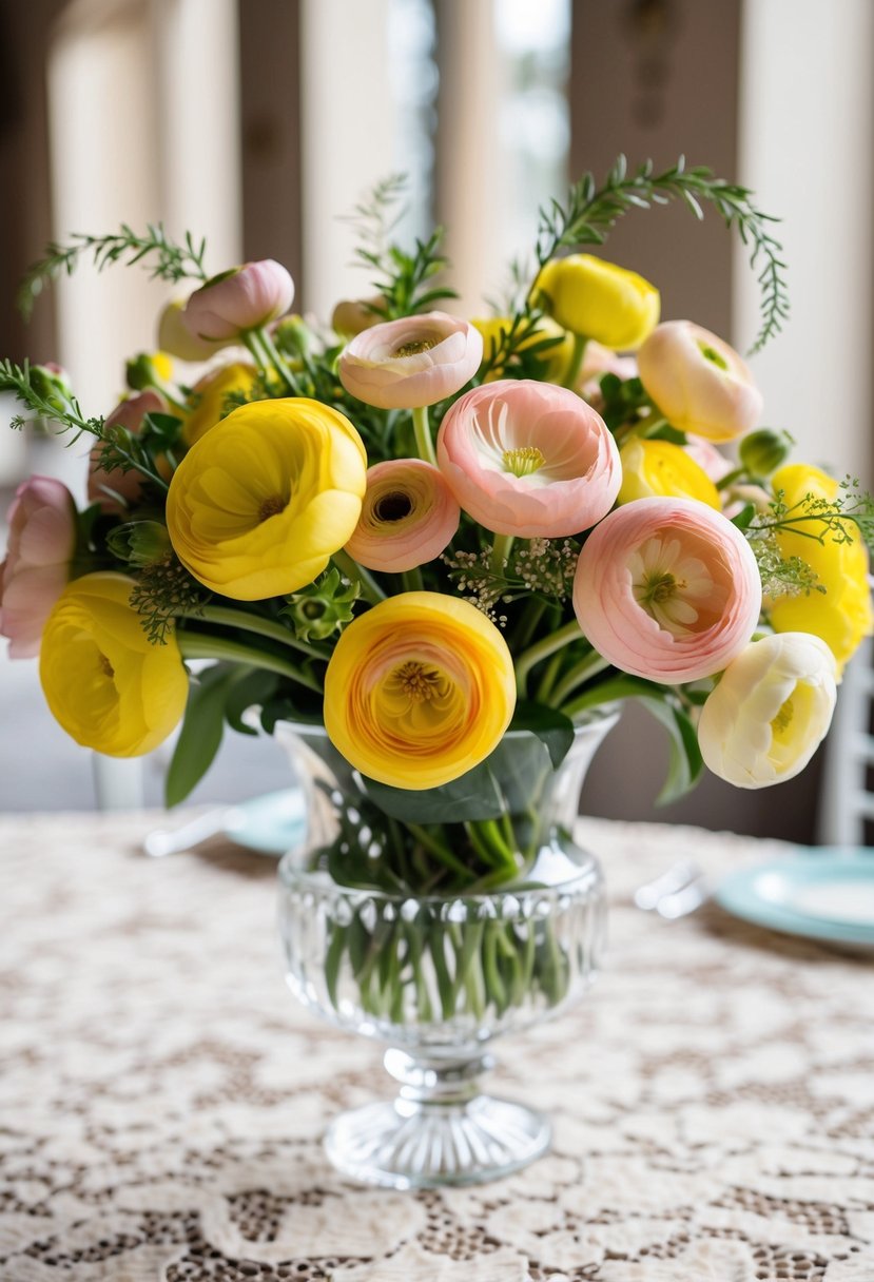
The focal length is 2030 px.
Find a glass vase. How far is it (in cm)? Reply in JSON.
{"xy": [441, 950], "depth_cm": 90.9}
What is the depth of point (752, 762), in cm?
80.8
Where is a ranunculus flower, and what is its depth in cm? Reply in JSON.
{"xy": [827, 565], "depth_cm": 86.4}
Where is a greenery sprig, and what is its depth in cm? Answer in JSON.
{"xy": [663, 191], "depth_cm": 90.9}
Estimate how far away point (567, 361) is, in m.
0.934
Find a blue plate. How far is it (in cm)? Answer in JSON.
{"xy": [268, 822], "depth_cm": 141.8}
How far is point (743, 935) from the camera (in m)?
1.229
